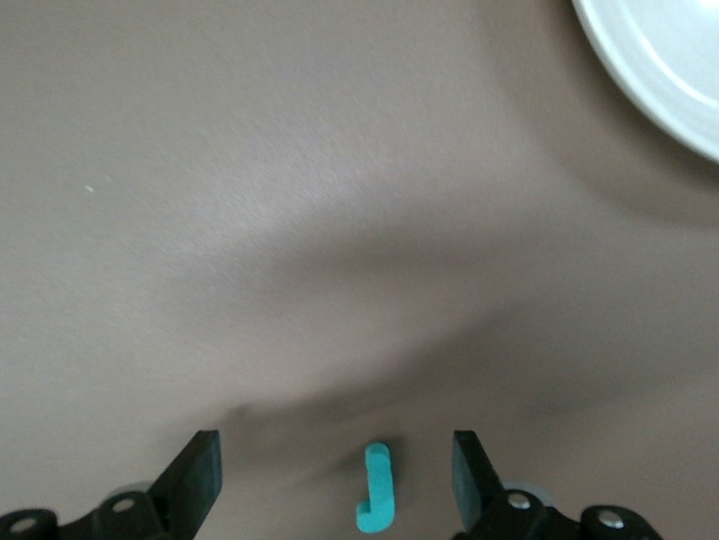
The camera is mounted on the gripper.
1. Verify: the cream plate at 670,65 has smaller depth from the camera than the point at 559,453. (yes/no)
yes
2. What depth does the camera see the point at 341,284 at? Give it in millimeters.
approximately 168 mm
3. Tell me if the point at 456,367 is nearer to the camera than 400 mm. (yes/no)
yes
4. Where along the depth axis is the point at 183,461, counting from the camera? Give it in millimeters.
approximately 128 mm
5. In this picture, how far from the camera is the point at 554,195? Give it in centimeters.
approximately 16.6 cm
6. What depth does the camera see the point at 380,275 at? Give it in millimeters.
approximately 168 mm
